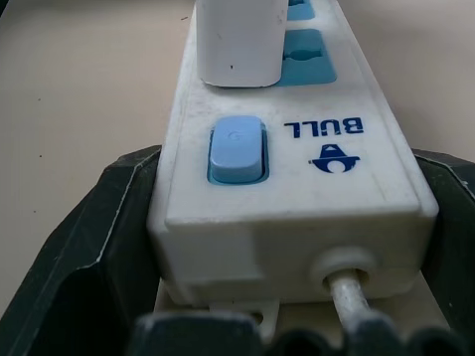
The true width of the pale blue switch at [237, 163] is 10 mm.
